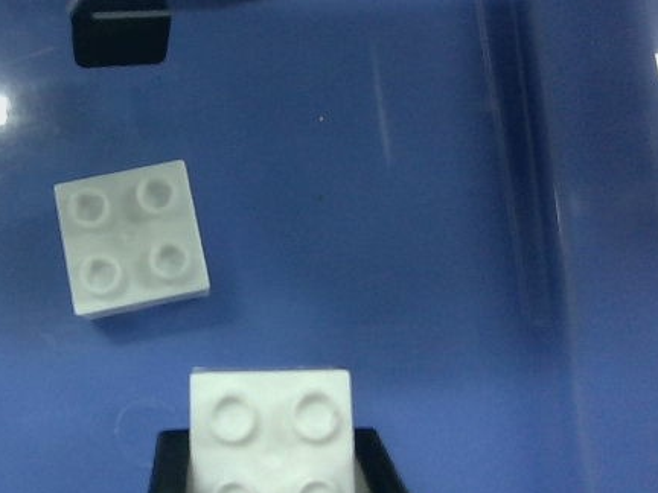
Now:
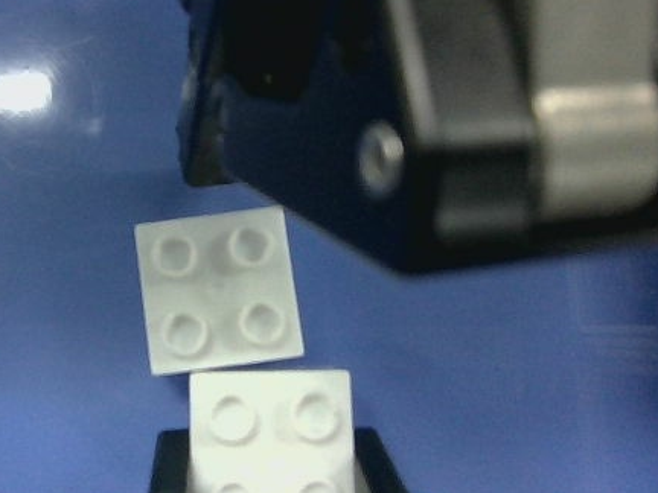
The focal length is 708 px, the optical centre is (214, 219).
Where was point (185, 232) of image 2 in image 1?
[98, 187]
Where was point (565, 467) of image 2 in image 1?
[449, 385]
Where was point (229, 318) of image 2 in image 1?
[140, 259]
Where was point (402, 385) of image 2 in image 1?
[302, 319]
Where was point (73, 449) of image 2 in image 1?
[9, 388]
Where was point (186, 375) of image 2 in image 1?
[109, 318]
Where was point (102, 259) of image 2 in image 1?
[32, 219]
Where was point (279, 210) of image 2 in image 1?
[181, 164]
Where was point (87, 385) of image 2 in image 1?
[20, 331]
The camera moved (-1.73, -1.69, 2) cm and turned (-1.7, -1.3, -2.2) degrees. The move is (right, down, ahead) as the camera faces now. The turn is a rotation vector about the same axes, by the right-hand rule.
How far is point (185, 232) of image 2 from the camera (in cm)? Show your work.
Same point in image 1: (98, 187)
Lens distortion: small
Without the rotation = (98, 187) rotated by (1.7, 1.3, 2.2) degrees = (116, 162)
Disparity in y = 162 - 232 = -70 px
Pixels from centre = 162 - 219 = -57 px
Depth = (focal length * move down - pixels from centre * move ahead) / disparity = (708 * (-1.69) - (-57) * 2) / (-70) = (-1196.52 - (-114)) / (-70) = -1082.52 / (-70) = 15.5 cm
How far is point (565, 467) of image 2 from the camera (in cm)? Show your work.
Same point in image 1: (449, 385)
Lens distortion: small
Without the rotation = (449, 385) rotated by (1.7, 1.3, 2.2) degrees = (459, 373)
Disparity in x = 459 - 565 = -106 px
Pixels from centre = 459 - 214 = 245 px
Depth = (focal length * move right - pixels from centre * move ahead) / disparity = (708 * (-1.73) - 245 * 2) / (-106) = (-1224.84 - 490) / (-106) = -1714.84 / (-106) = 16.2 cm
